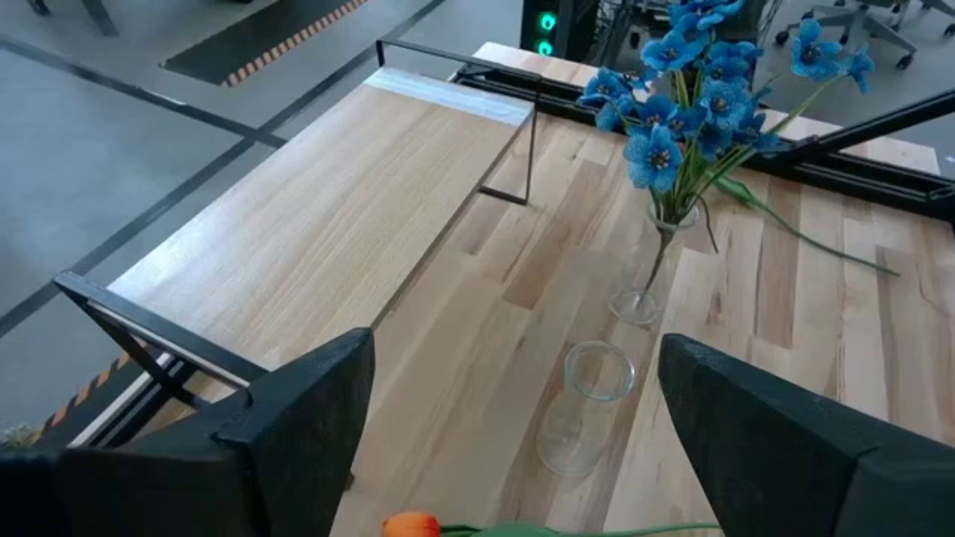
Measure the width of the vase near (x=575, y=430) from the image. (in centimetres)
about 5.6 centimetres

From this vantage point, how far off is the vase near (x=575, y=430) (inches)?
about 17.6 inches

